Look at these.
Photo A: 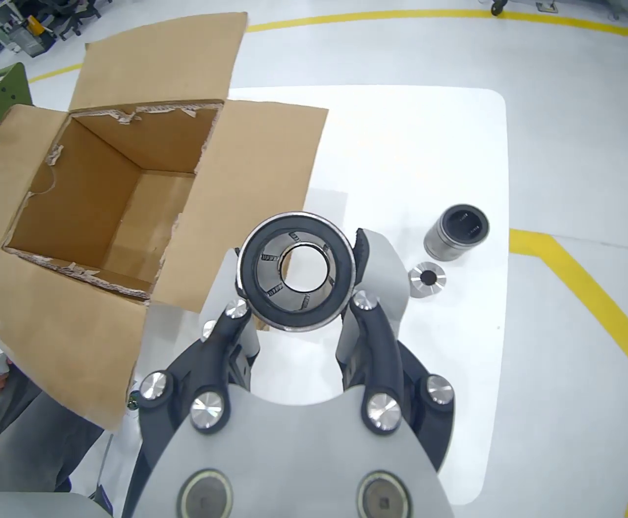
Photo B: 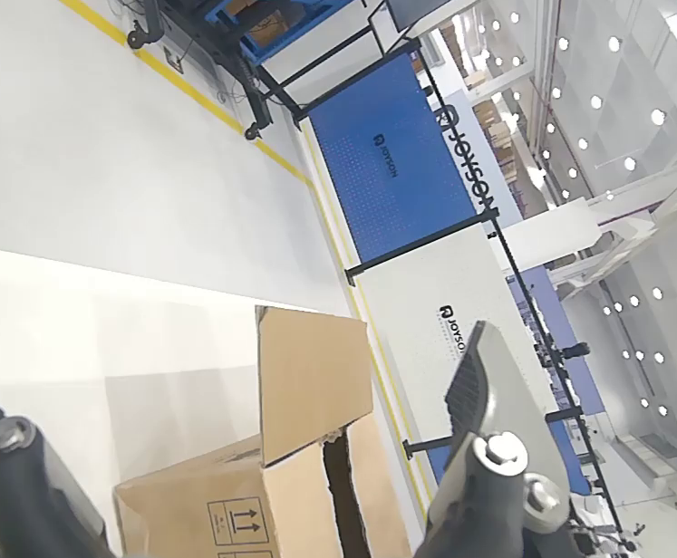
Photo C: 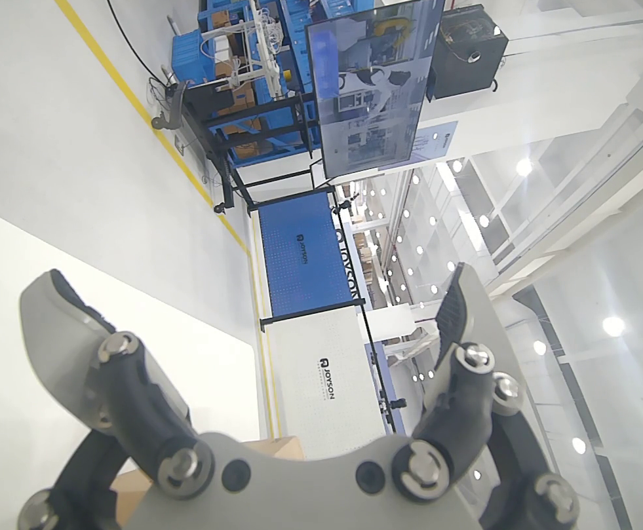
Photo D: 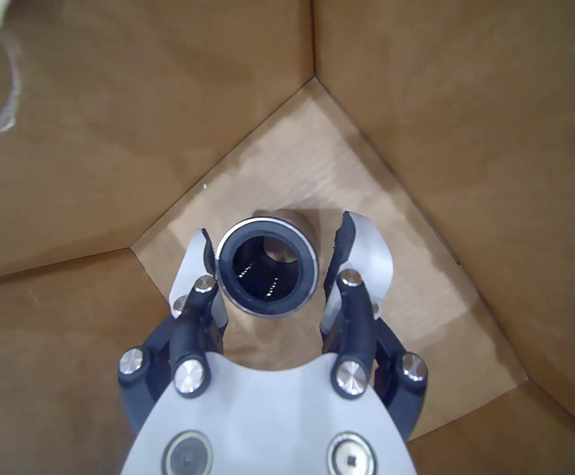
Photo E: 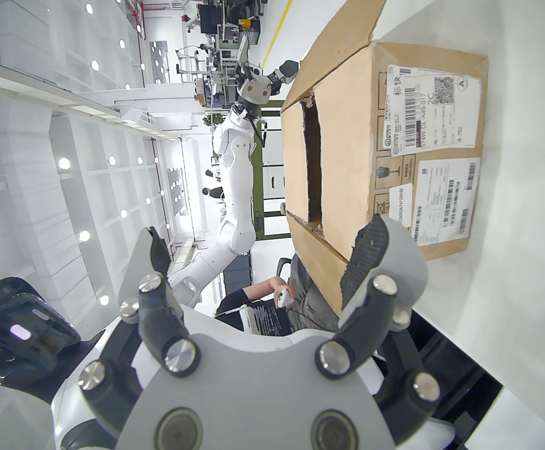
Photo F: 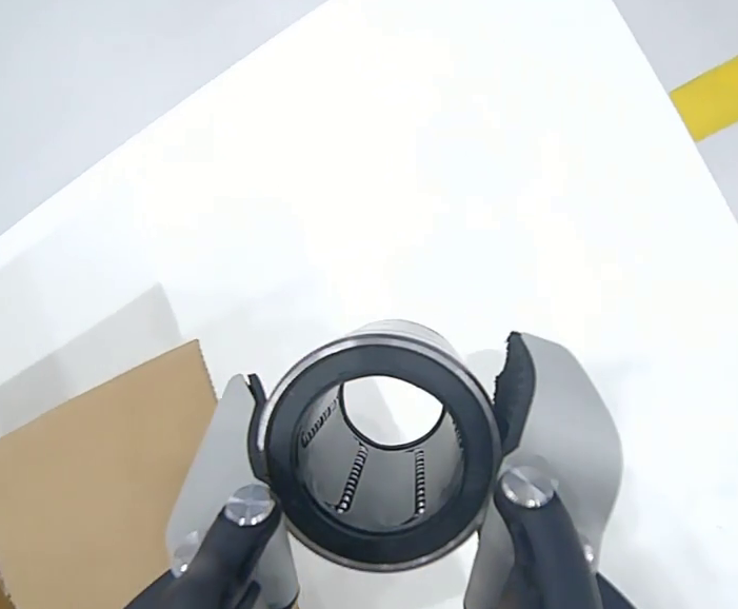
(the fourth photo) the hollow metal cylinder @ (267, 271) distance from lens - 5.5 inches.
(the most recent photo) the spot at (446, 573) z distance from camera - 11.4 inches.
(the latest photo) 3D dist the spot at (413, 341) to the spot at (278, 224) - 10.9 inches.
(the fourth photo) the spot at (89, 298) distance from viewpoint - 5.6 inches.
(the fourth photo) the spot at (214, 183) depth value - 6.8 inches.
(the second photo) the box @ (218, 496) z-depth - 12.0 inches.
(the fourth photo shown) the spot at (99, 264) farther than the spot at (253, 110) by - 1.0 inches.
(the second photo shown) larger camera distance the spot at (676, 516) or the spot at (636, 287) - The spot at (636, 287).
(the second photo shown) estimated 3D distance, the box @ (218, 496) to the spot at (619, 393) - 311.9 inches.
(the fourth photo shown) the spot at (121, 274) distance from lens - 6.9 inches.
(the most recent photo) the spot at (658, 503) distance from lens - 10.2 inches.
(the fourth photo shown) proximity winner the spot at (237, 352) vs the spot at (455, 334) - The spot at (455, 334).
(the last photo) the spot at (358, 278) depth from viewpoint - 13.1 inches.
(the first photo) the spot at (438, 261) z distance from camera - 12.2 inches.
